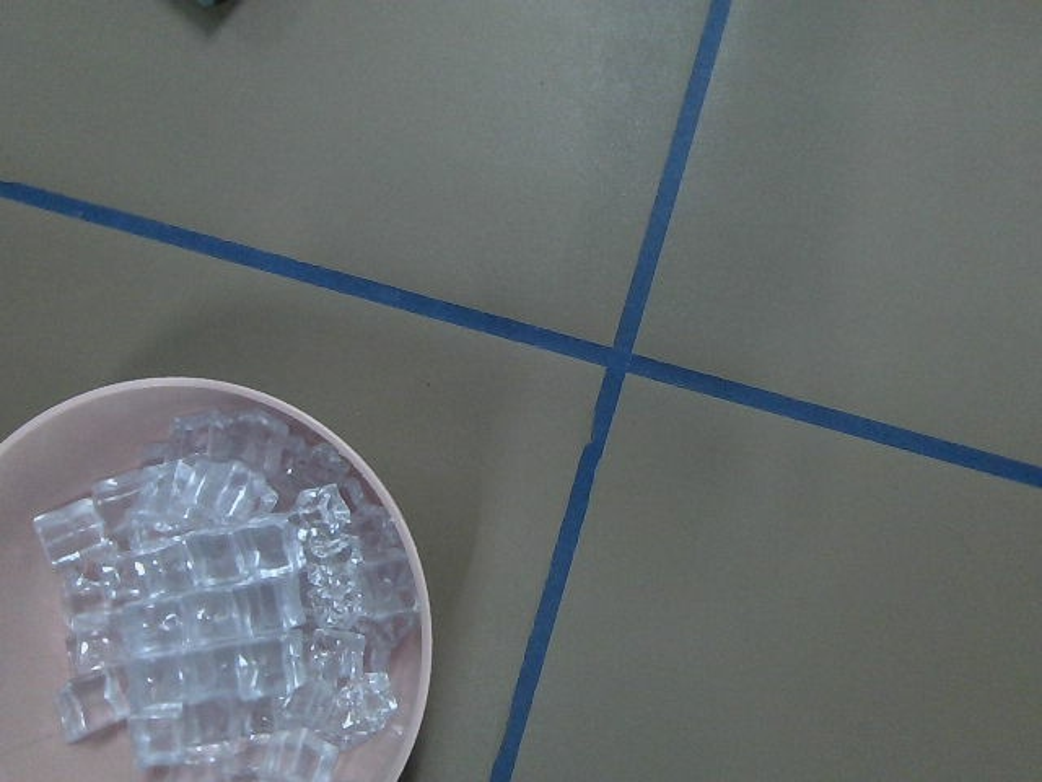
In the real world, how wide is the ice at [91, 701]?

Close to 30 millimetres.

